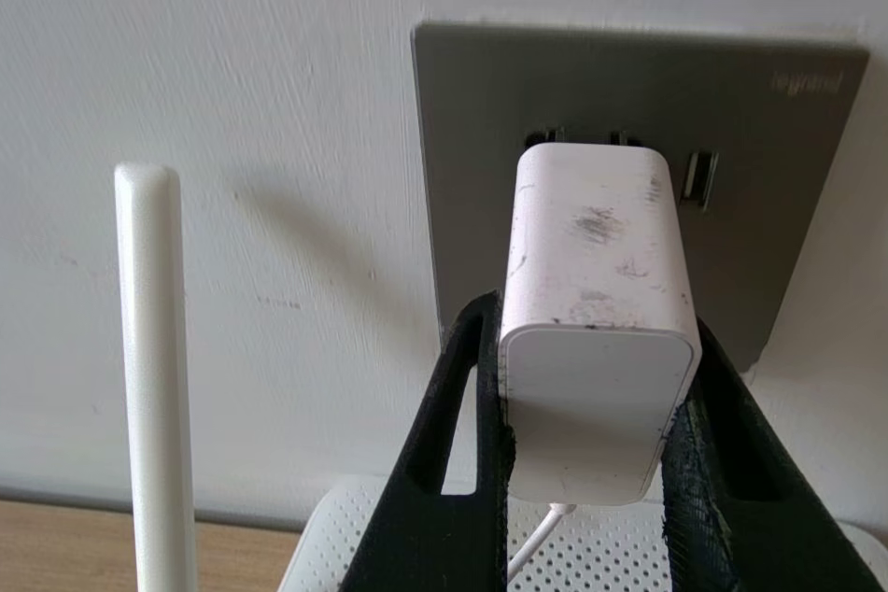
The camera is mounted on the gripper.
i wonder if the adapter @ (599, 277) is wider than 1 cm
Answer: yes
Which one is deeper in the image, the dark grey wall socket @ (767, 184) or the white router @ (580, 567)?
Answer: the white router
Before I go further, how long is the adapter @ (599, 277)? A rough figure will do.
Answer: 7 cm
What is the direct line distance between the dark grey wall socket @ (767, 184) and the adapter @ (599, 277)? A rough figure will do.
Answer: 5 cm
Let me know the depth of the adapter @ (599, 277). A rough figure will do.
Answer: 9 cm
